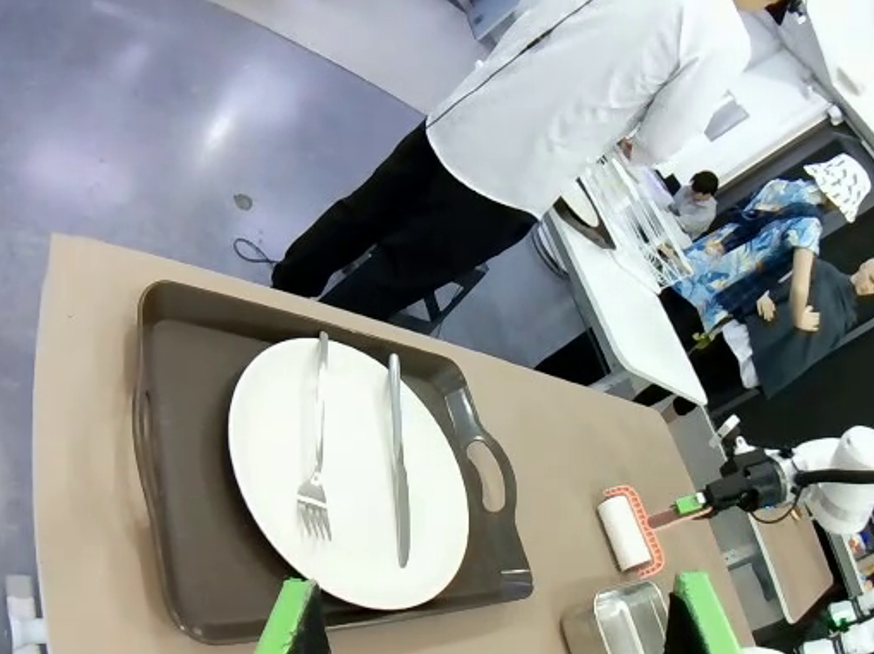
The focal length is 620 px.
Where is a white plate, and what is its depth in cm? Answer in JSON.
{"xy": [354, 574], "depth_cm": 47.6}
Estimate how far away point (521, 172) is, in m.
1.052
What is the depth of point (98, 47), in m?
1.442
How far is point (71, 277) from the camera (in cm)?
40.0
